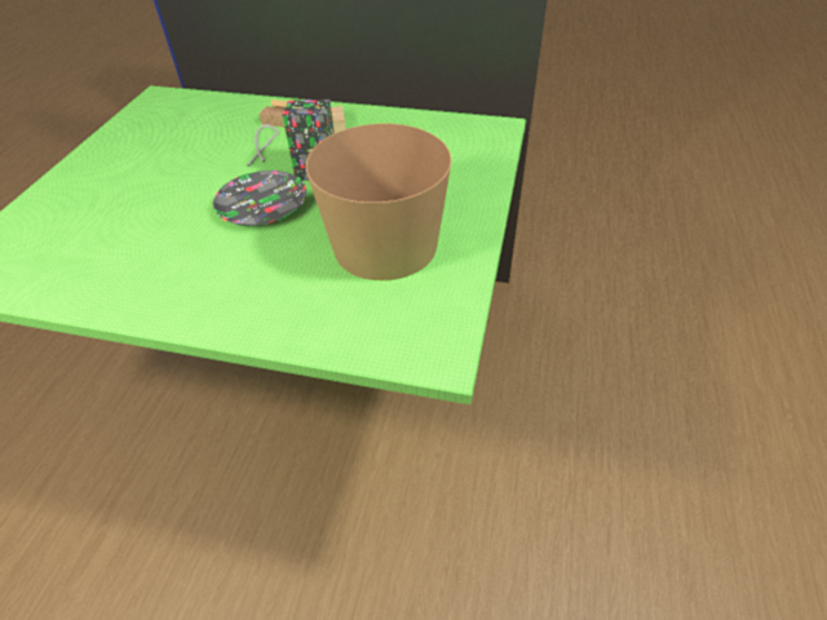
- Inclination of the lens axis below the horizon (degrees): 46
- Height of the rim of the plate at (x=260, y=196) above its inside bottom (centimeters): 1.9
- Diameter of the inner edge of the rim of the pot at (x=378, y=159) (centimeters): 25.2
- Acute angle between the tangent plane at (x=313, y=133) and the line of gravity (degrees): 0
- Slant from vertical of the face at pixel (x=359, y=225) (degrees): 7
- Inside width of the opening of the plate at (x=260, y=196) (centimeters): 19.5
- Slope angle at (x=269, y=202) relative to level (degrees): 0
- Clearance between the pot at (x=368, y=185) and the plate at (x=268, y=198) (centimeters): 10.4
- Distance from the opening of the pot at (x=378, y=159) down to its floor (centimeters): 19.0
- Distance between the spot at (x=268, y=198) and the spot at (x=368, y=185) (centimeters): 24.9
